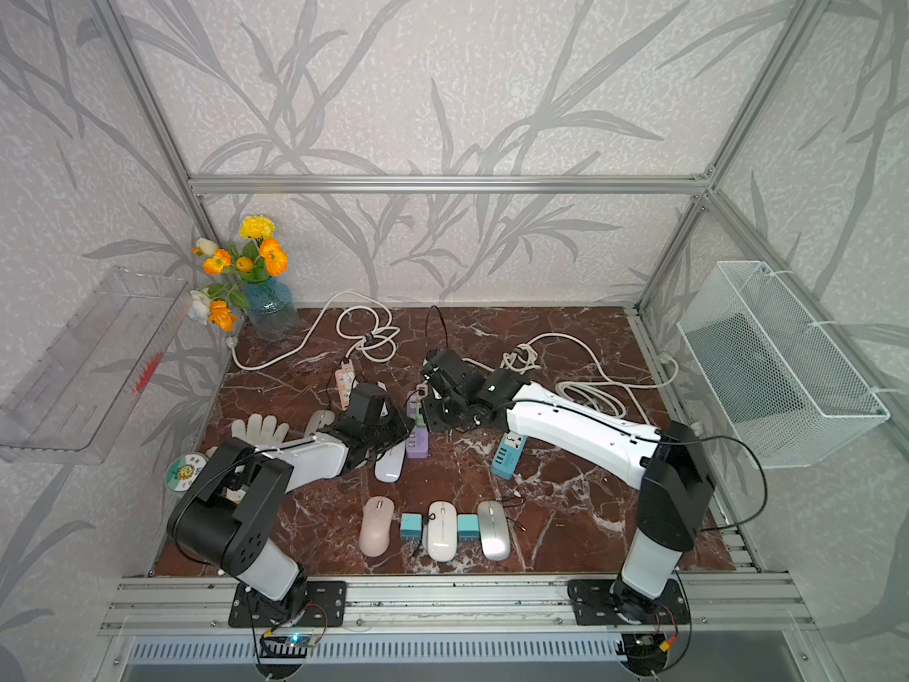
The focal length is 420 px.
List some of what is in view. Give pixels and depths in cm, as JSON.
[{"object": "pink wireless mouse", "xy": [378, 512], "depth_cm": 82.8}, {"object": "short black usb cable", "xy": [515, 493], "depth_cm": 88.4}, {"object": "silver wireless mouse", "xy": [493, 520], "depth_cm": 82.7}, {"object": "grey wireless mouse", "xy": [319, 417], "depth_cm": 97.5}, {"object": "orange yellow artificial flowers", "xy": [259, 256], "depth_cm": 80.8}, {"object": "blue glass vase", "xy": [274, 316], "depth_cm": 108.5}]
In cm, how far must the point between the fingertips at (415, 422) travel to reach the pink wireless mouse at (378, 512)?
20.1
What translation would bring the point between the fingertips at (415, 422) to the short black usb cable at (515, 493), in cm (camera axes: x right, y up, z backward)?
21.3, -14.0, 4.6
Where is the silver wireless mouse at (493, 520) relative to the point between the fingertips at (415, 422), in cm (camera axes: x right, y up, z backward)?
15.6, -17.3, 10.3
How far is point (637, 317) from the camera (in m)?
1.24
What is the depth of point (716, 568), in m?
0.80
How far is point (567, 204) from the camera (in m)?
1.03
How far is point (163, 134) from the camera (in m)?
0.85
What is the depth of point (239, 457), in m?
0.49
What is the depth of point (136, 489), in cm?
82.2
